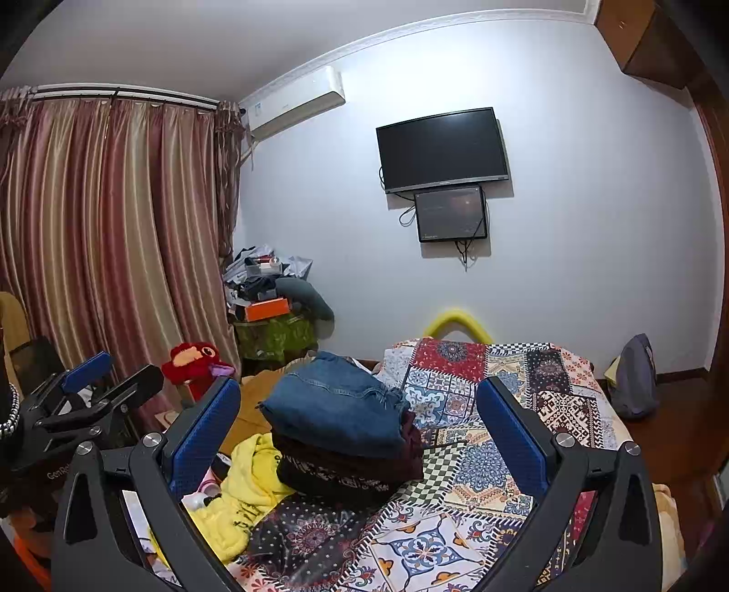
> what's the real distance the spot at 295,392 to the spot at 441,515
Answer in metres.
0.348 m.
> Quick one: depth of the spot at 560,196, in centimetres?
117.0 cm.
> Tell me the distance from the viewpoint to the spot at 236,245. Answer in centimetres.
227.9 cm.
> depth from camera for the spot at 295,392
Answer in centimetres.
47.5 cm.
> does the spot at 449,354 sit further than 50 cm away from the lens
Yep.
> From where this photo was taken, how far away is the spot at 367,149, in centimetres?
164.5 cm.
